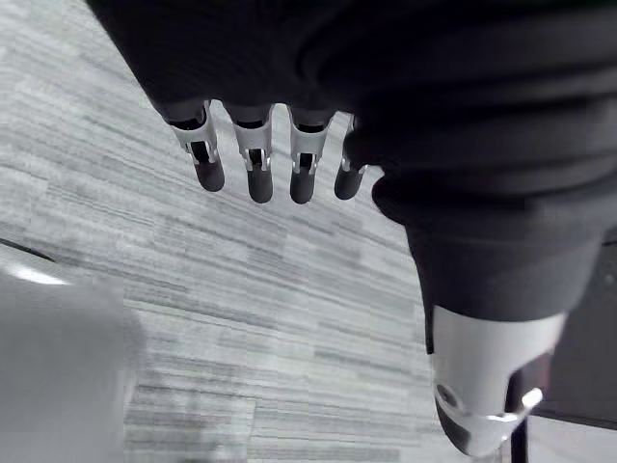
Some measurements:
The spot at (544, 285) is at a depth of 7.3 cm.
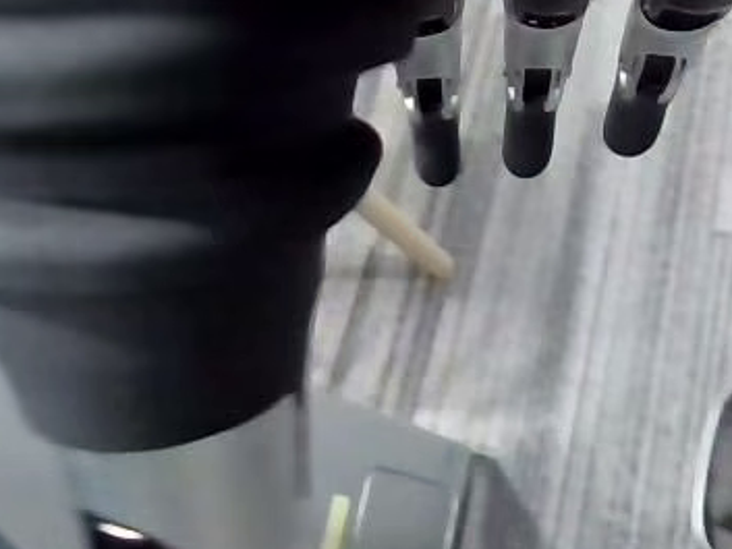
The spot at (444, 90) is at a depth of 12.8 cm.
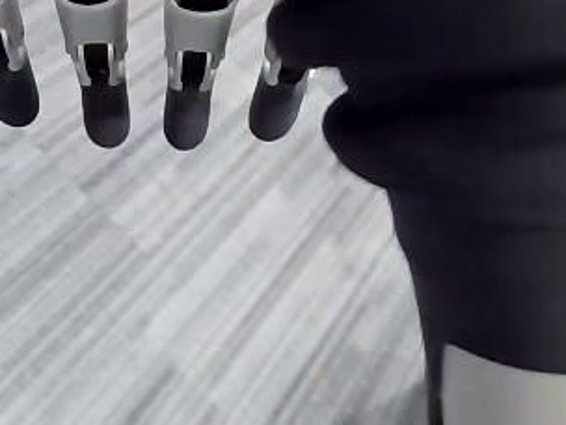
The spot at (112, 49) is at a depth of 15.9 cm.
